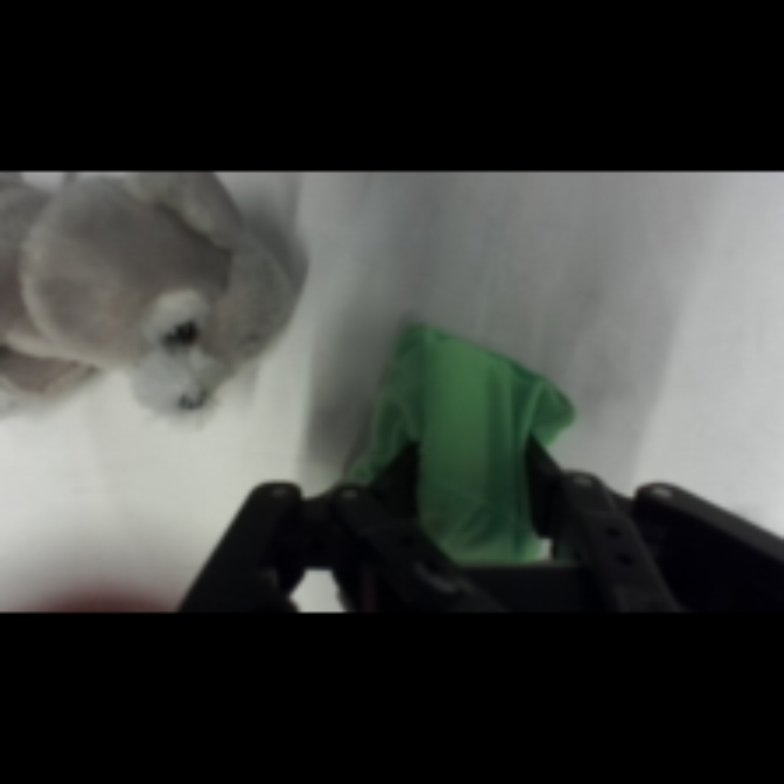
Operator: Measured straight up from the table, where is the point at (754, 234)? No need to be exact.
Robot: ~0 centimetres.
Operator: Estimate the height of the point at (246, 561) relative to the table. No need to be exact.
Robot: ~9 centimetres.
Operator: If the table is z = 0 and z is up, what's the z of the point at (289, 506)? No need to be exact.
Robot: ~7 centimetres.
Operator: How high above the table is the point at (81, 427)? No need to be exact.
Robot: ~0 centimetres.
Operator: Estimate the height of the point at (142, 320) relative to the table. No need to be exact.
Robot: ~6 centimetres.
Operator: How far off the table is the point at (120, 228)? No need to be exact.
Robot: ~6 centimetres.
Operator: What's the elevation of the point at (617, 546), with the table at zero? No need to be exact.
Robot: ~10 centimetres.
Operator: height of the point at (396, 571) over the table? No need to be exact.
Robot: ~10 centimetres.
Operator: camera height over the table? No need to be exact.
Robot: ~17 centimetres.
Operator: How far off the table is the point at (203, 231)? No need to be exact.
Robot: ~6 centimetres.
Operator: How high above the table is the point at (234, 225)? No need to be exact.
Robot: ~6 centimetres.
